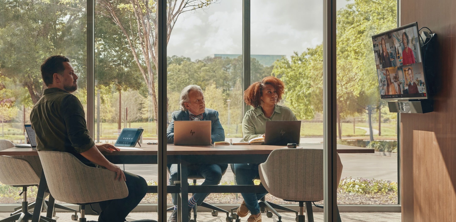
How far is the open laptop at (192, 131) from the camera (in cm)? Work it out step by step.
Edges: (173, 132), (211, 132)
Physical size: about 30.6 cm
Size in pixels = 211 - 173 = 38 px
Focal length: about 340 px
Distance = focal length * physical size / size in pixels = 340 * 30.6 / 38 = 273.8 cm
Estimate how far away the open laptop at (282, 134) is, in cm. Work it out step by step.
Edges: (265, 133), (300, 133)
Physical size: about 29.0 cm
Size in pixels = 300 - 265 = 35 px
Distance = focal length * physical size / size in pixels = 340 * 29.0 / 35 = 281.7 cm
